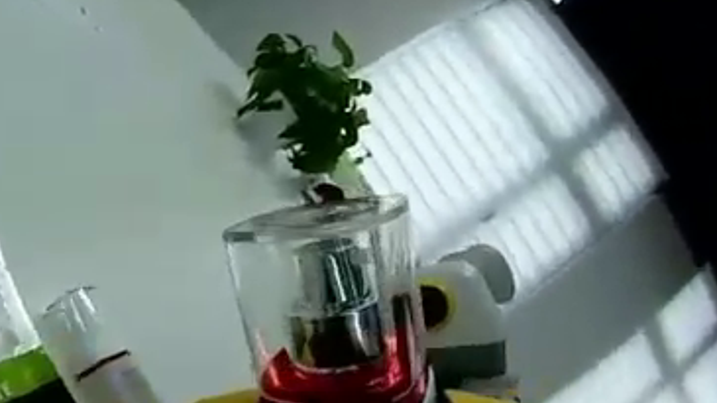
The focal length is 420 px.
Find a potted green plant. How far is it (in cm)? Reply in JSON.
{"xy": [319, 93], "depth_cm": 94.0}
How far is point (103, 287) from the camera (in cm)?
23.2
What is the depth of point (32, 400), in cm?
12.8
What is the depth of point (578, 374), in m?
2.321
